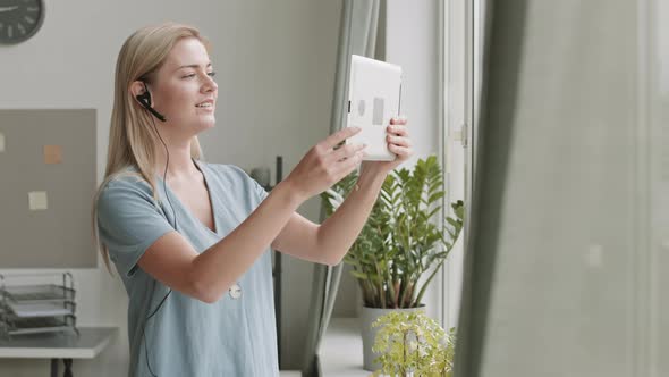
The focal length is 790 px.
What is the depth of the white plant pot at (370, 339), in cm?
243.8
